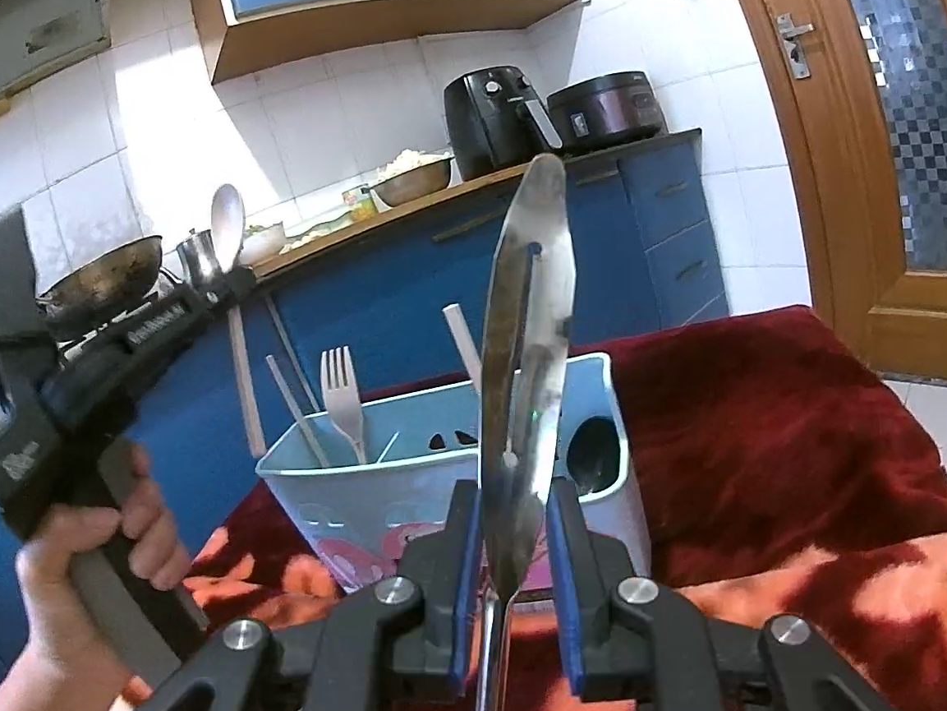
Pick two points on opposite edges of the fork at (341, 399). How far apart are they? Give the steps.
True span ~ 6.0 cm
Endpoints: (331, 349), (351, 447)
Span in the image = sqrt((351 - 331)**2 + (447 - 349)**2) = 100 px
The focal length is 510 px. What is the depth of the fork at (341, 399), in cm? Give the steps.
Distance = focal length * true span / span in the image = 510 * 6.0 / 100 = 30.6 cm
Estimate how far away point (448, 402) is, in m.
0.265
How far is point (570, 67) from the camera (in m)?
1.490
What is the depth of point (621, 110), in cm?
122.4
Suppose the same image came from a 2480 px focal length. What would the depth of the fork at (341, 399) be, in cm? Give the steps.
Distance = focal length * true span / span in the image = 2480 * 6.0 / 100 = 148.8 cm
